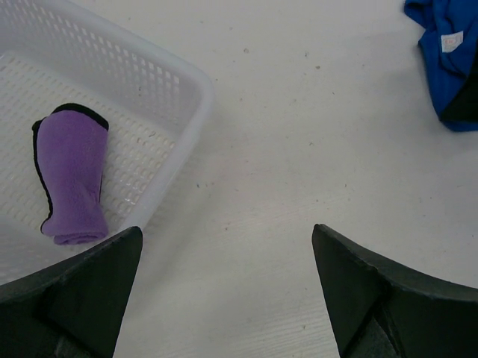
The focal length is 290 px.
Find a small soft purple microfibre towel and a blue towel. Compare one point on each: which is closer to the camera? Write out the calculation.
Small soft purple microfibre towel: pixel (70, 137), depth ~ 29.8 cm
Blue towel: pixel (447, 42), depth ~ 42.9 cm
Compare the depths: 29.8 < 42.9
Answer: small soft purple microfibre towel
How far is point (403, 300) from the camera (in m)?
0.068
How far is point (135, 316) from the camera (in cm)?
30.9
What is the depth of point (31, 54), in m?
0.376
